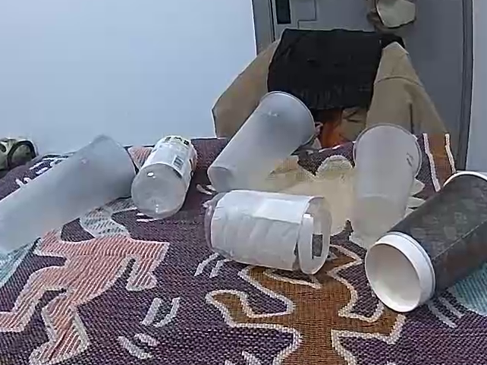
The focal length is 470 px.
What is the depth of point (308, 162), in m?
0.599
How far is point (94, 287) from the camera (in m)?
0.429
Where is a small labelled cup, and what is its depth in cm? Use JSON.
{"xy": [164, 184], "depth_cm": 52.6}
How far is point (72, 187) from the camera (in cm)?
54.8
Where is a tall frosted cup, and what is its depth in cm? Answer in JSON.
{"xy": [56, 199], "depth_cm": 53.8}
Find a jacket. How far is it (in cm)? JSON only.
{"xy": [329, 74], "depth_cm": 98.9}
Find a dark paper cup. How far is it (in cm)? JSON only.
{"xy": [443, 237], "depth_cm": 31.6}
